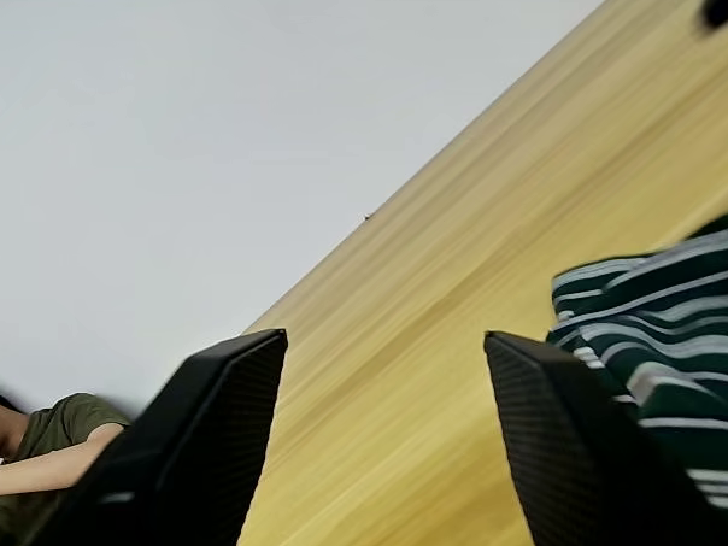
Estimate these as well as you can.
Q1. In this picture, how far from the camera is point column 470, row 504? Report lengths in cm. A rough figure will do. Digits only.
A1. 17

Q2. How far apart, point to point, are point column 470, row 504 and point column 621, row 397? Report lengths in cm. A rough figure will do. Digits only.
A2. 9

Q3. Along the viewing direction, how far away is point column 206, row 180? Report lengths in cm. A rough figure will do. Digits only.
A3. 71

